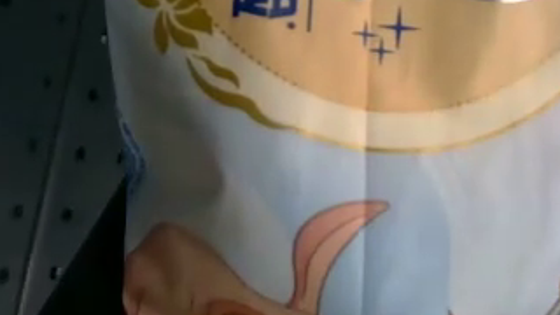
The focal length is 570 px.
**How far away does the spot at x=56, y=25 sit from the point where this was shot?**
The picture puts the spot at x=56, y=25 at a depth of 22.4 cm.

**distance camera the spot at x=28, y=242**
The scene depth at the spot at x=28, y=242 is 23.3 cm.

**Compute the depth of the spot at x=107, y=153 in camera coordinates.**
Seen from the camera, the spot at x=107, y=153 lies at a depth of 25.9 cm.

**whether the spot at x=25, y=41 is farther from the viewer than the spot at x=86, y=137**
no

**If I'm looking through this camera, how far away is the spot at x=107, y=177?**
In camera coordinates, the spot at x=107, y=177 has a depth of 26.2 cm.

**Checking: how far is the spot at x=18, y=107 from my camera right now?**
Judging by eye, the spot at x=18, y=107 is 21.7 cm from the camera.

